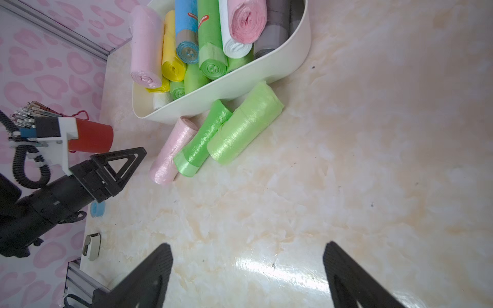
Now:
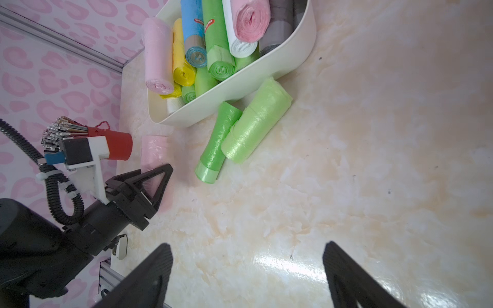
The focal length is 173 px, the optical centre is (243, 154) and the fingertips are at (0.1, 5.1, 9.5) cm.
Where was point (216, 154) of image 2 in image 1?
[200, 151]
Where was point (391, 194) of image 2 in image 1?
[374, 208]
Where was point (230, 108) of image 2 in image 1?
[222, 108]
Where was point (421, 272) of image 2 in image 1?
[398, 285]
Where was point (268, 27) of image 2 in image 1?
[264, 30]
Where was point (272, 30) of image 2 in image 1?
[268, 34]
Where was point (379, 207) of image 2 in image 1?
[362, 219]
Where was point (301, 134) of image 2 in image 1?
[290, 141]
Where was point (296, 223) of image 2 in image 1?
[281, 231]
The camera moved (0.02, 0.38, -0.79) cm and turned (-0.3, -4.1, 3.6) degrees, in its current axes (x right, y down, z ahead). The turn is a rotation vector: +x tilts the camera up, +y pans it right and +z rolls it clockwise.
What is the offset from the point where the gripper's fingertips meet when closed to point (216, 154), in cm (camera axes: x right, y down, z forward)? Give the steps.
Match in image 1: (200, 151)
Lens distortion: small
With the camera's turn undone = (200, 151) rotated by (0.3, 4.1, -3.6) degrees = (213, 152)
Shift in x = 213 - 216 = -3 px, too small to triangulate
Depth by eye ≈ 32.4 cm
Right of the camera = (x - centre x) × depth / focal length = (216 - 243) × 32.4 / 173 = -5.1 cm
Down from the camera = (y - centre y) × depth / focal length = (154 - 154) × 32.4 / 173 = 0.0 cm
From the fingertips = (right, down, depth) - fingertips = (-5.1, 0.0, 32.4) - (0.1, 5.1, 9.5) = (-5.2, -5.1, 22.9) cm
Between the fingers? no
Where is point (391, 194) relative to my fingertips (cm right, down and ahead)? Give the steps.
Match in image 1: (374, 208)
Lens distortion: small
With the camera's turn undone = (374, 208) rotated by (0.3, 4.1, -3.6) degrees = (398, 201)
Shift in x = 398 - 391 = 7 px, too small to triangulate
Depth by eye ≈ 20.7 cm
Right of the camera ≈ 17.8 cm
Down from the camera ≈ 4.5 cm
From the fingertips = (right, down, depth) - fingertips = (17.8, 4.5, 20.7) - (0.1, 5.1, 9.5) = (17.7, -0.6, 11.2) cm
Between the fingers? no
